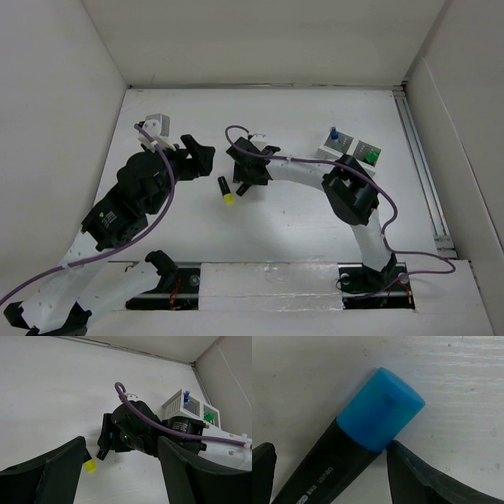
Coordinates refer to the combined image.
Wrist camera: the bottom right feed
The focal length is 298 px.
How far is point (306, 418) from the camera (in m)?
0.151
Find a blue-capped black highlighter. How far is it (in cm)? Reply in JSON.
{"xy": [347, 452], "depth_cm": 13.7}
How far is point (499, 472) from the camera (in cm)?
14.4
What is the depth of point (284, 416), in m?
0.152
